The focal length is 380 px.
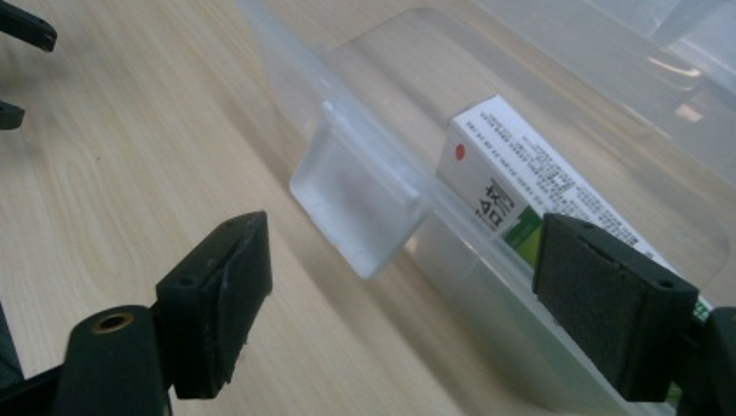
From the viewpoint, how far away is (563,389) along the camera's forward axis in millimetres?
179

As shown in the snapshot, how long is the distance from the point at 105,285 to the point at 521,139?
0.25m

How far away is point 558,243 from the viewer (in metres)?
0.09

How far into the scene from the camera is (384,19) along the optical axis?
0.34 m

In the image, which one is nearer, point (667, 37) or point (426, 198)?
point (426, 198)

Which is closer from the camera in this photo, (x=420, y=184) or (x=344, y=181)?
(x=420, y=184)

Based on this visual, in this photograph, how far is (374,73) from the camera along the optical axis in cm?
30.8

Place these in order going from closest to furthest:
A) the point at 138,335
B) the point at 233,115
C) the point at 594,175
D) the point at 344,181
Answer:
the point at 138,335
the point at 344,181
the point at 594,175
the point at 233,115

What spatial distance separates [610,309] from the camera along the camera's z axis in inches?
2.88

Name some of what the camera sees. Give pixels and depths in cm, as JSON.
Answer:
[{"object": "white medicine box", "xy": [512, 186], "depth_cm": 15.2}]

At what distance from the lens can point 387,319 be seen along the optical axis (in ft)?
0.72

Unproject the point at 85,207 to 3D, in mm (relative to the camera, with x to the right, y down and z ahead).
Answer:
(-192, 0, 255)

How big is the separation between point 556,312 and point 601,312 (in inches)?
0.63

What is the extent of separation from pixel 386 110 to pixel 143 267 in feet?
0.66

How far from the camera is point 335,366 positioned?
0.689ft

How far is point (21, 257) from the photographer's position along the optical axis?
239 mm

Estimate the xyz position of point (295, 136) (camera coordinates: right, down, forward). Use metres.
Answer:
(-0.053, -0.053, 0.281)

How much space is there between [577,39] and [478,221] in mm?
275
